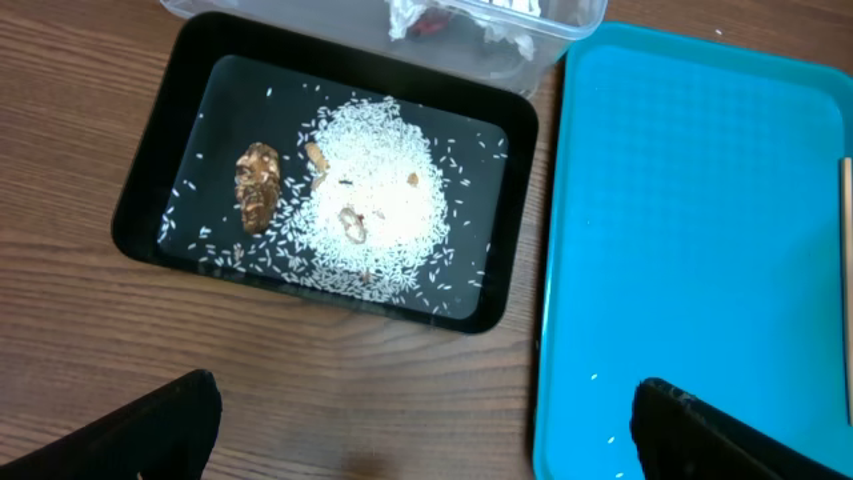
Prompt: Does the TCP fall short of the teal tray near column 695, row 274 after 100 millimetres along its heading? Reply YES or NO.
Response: YES

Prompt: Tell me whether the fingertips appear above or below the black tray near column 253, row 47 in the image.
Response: below

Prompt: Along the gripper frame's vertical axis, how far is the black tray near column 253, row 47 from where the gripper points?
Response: 61 millimetres up

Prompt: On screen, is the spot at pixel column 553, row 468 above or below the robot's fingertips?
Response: below

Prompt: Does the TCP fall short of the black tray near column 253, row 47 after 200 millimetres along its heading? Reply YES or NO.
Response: YES

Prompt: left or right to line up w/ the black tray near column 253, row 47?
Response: left

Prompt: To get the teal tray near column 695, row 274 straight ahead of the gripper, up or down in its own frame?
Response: down

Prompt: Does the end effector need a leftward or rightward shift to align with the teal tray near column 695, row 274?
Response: right

